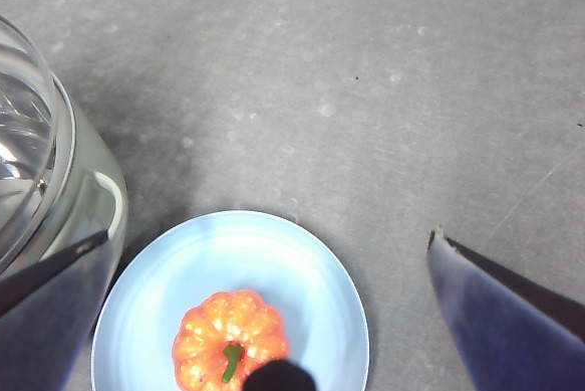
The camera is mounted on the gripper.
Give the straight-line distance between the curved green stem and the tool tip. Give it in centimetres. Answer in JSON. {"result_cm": 18.9}
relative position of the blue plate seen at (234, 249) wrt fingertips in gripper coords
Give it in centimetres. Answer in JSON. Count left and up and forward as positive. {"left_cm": 3.2, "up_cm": -14.3, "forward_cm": 21.6}
